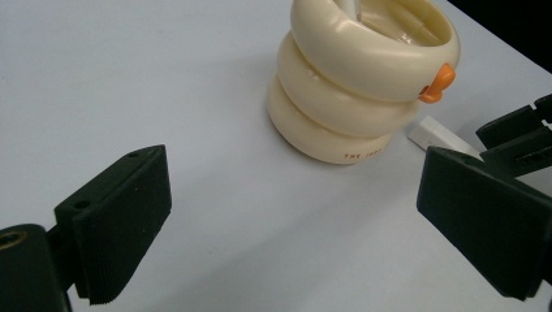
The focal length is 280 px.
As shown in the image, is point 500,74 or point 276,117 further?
point 500,74

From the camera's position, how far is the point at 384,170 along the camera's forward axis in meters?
0.222

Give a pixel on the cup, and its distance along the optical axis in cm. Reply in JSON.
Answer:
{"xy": [352, 83], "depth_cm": 14.9}

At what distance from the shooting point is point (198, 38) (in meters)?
0.258

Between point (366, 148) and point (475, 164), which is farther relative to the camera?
point (366, 148)

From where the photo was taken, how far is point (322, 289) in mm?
160

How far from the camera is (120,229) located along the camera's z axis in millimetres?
68

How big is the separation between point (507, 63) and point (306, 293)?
1.446 ft

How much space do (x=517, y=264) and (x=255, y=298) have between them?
11.7cm

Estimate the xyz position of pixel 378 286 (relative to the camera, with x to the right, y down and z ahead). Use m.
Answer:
(0.061, 0.078, 0.169)

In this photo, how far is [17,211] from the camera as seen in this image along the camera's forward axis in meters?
0.144

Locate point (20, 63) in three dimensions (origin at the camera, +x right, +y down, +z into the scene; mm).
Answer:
(-179, -66, 197)

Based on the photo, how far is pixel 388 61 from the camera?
0.138 meters

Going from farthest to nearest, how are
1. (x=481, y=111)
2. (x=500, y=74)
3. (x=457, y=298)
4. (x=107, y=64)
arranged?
(x=500, y=74) > (x=481, y=111) > (x=107, y=64) > (x=457, y=298)

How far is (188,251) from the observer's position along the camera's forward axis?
0.504ft

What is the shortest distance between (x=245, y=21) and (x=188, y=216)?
216 mm

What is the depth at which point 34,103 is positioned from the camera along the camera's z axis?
182 millimetres

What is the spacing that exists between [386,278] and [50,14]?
0.323 metres
